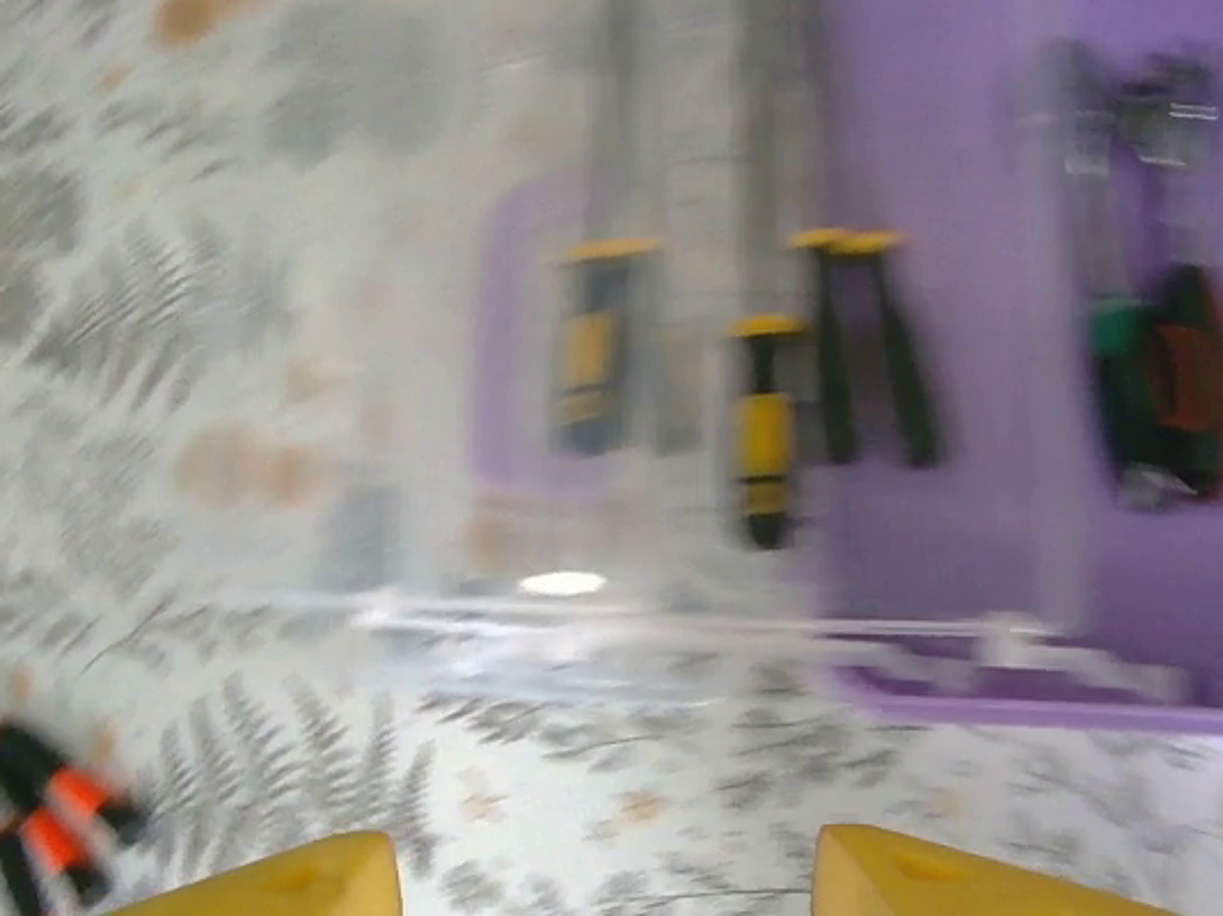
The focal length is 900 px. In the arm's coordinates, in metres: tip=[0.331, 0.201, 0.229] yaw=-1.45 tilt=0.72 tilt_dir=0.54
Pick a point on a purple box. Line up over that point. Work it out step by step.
Purple box: pixel (1047, 328)
Spot straight below the gripper: (820, 764)
Error right in the picture ≈ 0.082 m
Error up in the picture ≈ 0.138 m
Picture right, in the arm's axes = (cos(yaw), sin(yaw)) = (cos(-1.45), sin(-1.45)) = (0.121, -0.993)
Picture up, in the arm's axes = (-sin(yaw), cos(yaw)) = (0.993, 0.121)
Move = error right * picture right + error up * picture up = 0.082 * (0.121, -0.993) + 0.138 * (0.993, 0.121) = (0.147, -0.065) m
Goal = tip + move = (0.331, 0.201) + (0.147, -0.065) = (0.478, 0.136) m
Length of the move = sqrt(0.147^2 + (-0.065)^2) = 0.161 m
Lined up already (within 0.02 m)? 0.161 >= 0.02, so no
